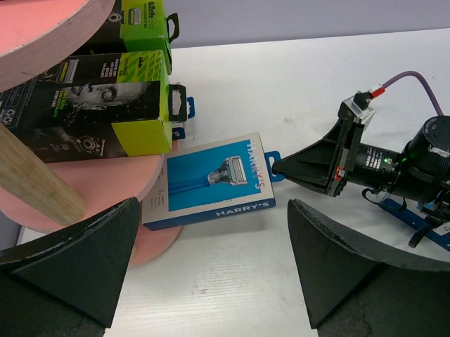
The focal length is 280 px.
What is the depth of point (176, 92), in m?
0.297
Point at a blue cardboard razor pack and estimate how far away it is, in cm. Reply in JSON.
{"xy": [219, 179], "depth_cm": 38.6}
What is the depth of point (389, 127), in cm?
54.8
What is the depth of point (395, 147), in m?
0.524
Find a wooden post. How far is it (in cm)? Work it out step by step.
Pixel: (27, 178)
Edge pixels: (17, 196), (46, 165)
Apparent size = sqrt((46 - 17)**2 + (196 - 165)**2) = 42 px
Actual size ~ 2.8 cm
Distance = focal length * actual size / apparent size = 280 * 2.8 / 42 = 18.7 cm
